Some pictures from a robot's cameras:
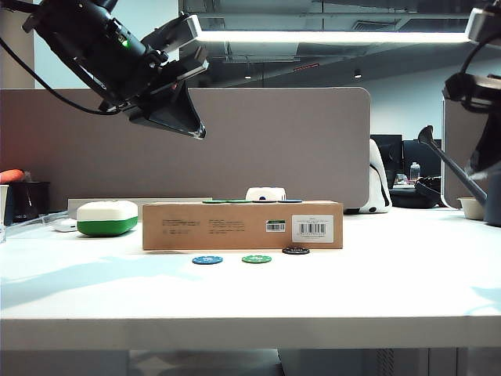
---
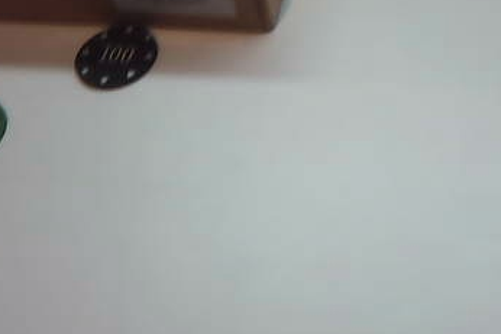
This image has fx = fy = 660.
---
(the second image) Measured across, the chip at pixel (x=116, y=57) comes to 0.039 m.
